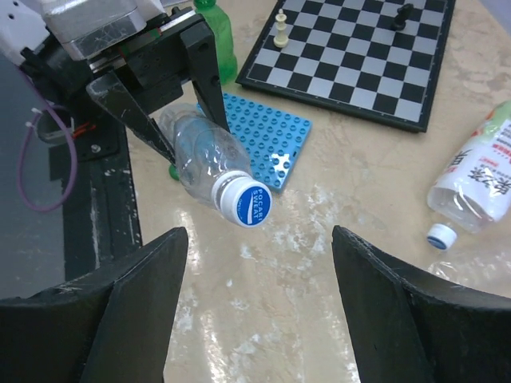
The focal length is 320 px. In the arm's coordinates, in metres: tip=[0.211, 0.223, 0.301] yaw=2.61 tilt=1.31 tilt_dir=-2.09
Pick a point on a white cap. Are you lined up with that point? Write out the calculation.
White cap: at (442, 235)
Spot straight below the gripper: (276, 301)
Gap right in the picture ≈ 0.204 m
Gap up in the picture ≈ 0.068 m
Picture right, in the arm's axes = (cos(yaw), sin(yaw)) = (cos(2.61), sin(2.61)) = (-0.862, 0.507)
Picture up, in the arm's axes = (-sin(yaw), cos(yaw)) = (-0.507, -0.862)
Move = gap right × picture right + gap up × picture up = 0.204 × (-0.862, 0.507) + 0.068 × (-0.507, -0.862) = (-0.210, 0.045) m
Target = tip + move = (0.211, 0.223) + (-0.210, 0.045) = (0.001, 0.268) m
Length of the move = √((-0.210)² + 0.045²) = 0.215 m
Lined up (within 0.02 m)? 0.215 ≥ 0.02, so no
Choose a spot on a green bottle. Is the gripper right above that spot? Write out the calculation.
Green bottle: at (217, 19)
Spot straight below the gripper: (276, 301)
Gap right in the picture ≈ -0.072 m
Gap up in the picture ≈ 0.372 m
Picture right, in the arm's axes = (cos(yaw), sin(yaw)) = (cos(2.61), sin(2.61)) = (-0.862, 0.507)
Picture up, in the arm's axes = (-sin(yaw), cos(yaw)) = (-0.507, -0.862)
Move = gap right × picture right + gap up × picture up = -0.072 × (-0.862, 0.507) + 0.372 × (-0.507, -0.862) = (-0.127, -0.357) m
Target = tip + move = (0.211, 0.223) + (-0.127, -0.357) = (0.084, -0.134) m
Length of the move = √((-0.127)² + (-0.357)²) = 0.379 m
Lined up (within 0.02 m)? 0.379 ≥ 0.02, so no
